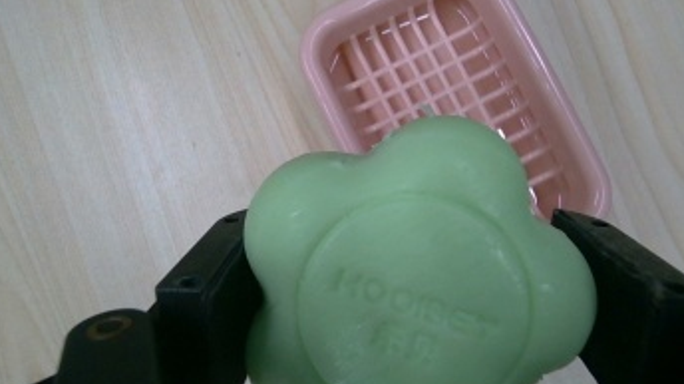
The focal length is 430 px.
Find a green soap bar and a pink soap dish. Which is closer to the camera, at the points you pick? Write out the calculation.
Green soap bar: at (428, 287), depth ≈ 6.6 cm
Pink soap dish: at (422, 48), depth ≈ 18.6 cm
Depths: 6.6 < 18.6
Answer: green soap bar
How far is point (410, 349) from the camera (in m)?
0.067
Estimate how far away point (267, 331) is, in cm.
7.5
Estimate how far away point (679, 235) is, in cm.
18.8
